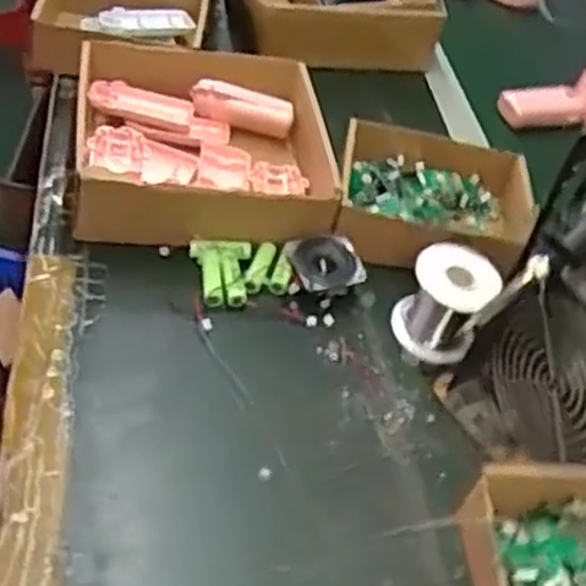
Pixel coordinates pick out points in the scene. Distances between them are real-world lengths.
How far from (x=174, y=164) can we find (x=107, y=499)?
1.011 feet

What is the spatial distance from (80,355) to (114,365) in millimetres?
25

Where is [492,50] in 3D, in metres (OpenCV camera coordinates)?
(0.280, -0.341, 1.230)

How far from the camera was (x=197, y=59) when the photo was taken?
79.8cm

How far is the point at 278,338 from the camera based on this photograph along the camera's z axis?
2.131 feet

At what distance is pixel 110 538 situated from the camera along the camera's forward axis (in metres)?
0.524

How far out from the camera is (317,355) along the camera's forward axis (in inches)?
25.39

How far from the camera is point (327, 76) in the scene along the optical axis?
949mm

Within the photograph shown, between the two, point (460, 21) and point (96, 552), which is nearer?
point (96, 552)

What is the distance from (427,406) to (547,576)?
15.2 centimetres

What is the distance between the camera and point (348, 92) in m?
0.967

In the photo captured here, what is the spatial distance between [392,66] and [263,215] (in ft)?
1.152

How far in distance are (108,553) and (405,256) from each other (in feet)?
1.114

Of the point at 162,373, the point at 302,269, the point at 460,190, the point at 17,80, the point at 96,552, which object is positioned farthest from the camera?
the point at 17,80

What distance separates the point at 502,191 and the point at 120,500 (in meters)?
0.446

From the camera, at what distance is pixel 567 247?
51.0cm

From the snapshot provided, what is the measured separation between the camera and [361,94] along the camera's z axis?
38.30 inches

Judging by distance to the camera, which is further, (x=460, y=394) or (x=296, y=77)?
(x=296, y=77)

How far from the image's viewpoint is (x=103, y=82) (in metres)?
0.779

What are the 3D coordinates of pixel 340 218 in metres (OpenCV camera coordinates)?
(0.038, -0.060, 0.696)

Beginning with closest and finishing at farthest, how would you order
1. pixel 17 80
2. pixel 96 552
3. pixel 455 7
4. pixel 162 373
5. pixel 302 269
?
pixel 96 552, pixel 162 373, pixel 302 269, pixel 455 7, pixel 17 80

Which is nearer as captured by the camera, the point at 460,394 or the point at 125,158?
the point at 460,394

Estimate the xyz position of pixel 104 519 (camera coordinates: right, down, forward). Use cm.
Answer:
(-11.5, 13.7, 53.4)
